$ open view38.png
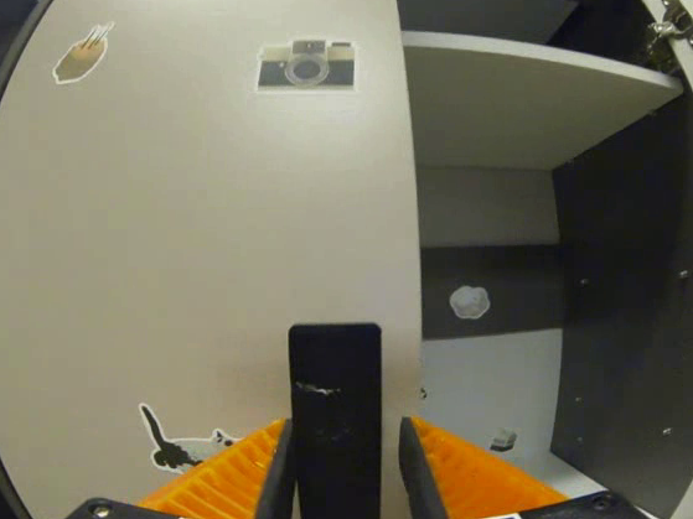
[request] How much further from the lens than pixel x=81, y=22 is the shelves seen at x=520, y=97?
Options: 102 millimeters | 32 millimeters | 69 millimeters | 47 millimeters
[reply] 102 millimeters
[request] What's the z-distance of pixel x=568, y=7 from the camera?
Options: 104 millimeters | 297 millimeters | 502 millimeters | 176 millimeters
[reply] 297 millimeters
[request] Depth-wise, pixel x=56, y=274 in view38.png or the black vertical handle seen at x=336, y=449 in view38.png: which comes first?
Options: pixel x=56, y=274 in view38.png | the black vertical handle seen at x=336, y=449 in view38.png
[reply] the black vertical handle seen at x=336, y=449 in view38.png
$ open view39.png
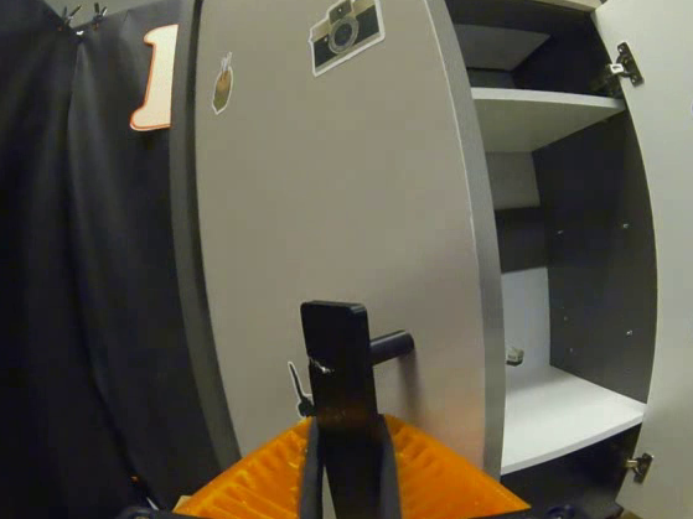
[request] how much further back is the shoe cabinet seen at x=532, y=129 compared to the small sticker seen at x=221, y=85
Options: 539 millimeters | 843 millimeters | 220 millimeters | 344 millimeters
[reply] 220 millimeters
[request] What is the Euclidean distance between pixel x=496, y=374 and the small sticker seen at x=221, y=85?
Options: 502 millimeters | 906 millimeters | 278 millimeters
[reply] 278 millimeters
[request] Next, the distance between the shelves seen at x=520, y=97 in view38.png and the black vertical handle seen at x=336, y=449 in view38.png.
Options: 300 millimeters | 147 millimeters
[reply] 300 millimeters
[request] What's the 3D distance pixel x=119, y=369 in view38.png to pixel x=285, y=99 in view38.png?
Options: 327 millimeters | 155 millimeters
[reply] 155 millimeters
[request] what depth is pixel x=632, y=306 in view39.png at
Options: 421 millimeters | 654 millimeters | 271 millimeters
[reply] 421 millimeters
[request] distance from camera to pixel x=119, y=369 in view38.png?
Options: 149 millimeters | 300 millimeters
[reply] 149 millimeters
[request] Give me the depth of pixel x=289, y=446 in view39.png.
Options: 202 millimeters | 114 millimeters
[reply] 114 millimeters
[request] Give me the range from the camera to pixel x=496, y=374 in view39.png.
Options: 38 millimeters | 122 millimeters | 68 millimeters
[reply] 122 millimeters
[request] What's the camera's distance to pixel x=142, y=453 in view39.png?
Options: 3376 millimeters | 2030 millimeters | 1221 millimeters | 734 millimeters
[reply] 734 millimeters
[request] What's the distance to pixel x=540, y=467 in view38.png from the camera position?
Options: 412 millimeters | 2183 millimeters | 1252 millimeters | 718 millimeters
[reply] 412 millimeters
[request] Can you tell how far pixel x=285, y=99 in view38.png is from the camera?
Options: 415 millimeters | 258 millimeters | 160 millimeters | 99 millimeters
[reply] 160 millimeters
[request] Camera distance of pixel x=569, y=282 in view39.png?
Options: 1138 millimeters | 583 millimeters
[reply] 583 millimeters
